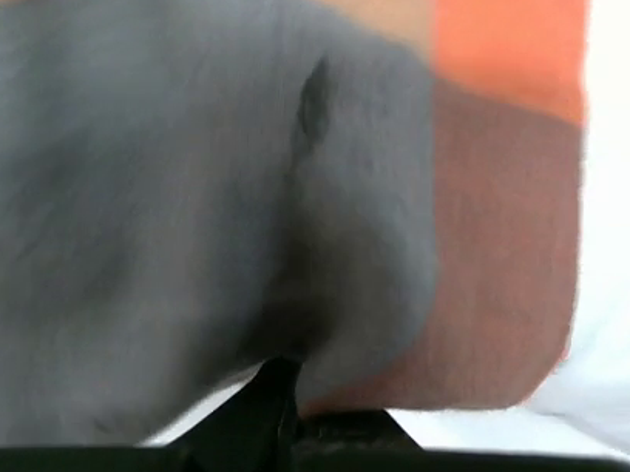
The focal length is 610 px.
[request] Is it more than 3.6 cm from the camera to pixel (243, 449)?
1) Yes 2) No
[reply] 1)
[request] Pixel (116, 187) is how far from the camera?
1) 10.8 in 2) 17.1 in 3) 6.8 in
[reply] 3)
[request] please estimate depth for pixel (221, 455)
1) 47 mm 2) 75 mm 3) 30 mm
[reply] 2)
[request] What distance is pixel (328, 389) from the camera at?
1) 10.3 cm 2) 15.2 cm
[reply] 1)
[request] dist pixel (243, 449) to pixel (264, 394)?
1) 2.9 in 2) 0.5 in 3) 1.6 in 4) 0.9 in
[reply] 4)
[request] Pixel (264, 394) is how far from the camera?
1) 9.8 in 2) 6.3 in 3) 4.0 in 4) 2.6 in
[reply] 3)
